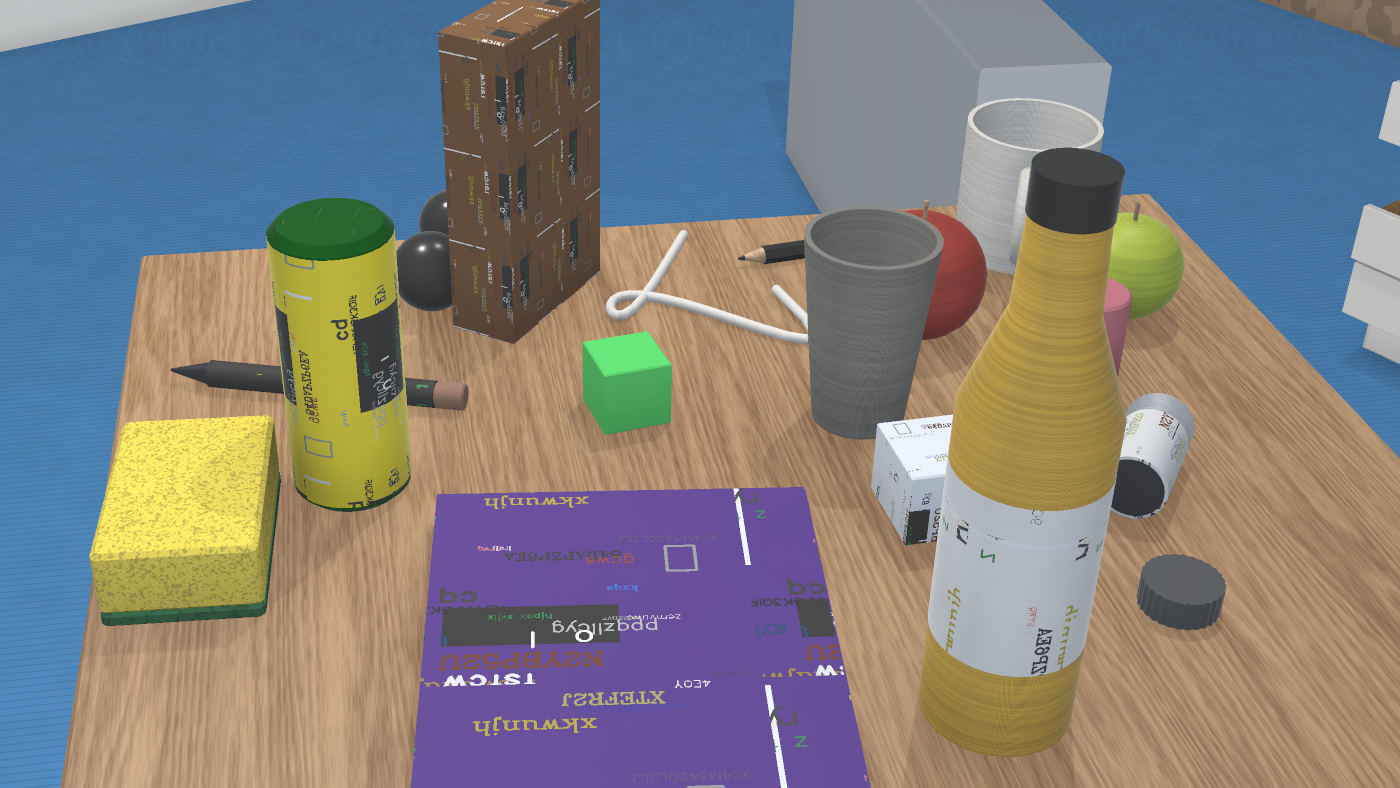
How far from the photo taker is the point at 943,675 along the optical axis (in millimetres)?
662

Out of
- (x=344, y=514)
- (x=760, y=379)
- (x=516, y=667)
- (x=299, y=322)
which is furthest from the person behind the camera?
(x=760, y=379)

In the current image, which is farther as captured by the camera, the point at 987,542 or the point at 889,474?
the point at 889,474

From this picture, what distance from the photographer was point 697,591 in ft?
2.38

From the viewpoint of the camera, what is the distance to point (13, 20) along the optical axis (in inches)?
124.22

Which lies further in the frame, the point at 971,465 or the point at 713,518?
the point at 713,518

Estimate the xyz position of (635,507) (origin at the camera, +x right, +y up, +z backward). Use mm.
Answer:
(-29, -50, -774)

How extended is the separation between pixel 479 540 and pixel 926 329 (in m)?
0.28

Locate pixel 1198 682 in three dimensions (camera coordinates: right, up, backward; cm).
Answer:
(20.1, -11.6, -70.5)

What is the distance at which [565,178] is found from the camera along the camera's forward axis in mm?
920

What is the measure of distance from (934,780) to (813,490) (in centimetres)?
19.0

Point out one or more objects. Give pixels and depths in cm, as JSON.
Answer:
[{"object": "cube", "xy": [627, 382], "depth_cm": 83.5}, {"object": "sponge", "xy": [188, 521], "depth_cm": 71.7}]

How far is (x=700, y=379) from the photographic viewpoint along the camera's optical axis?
2.929ft

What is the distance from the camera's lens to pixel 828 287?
2.644 ft

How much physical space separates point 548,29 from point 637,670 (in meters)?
0.34

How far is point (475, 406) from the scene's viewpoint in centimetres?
86.5

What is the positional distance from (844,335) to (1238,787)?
0.893 ft

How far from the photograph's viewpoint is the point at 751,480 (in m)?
0.82
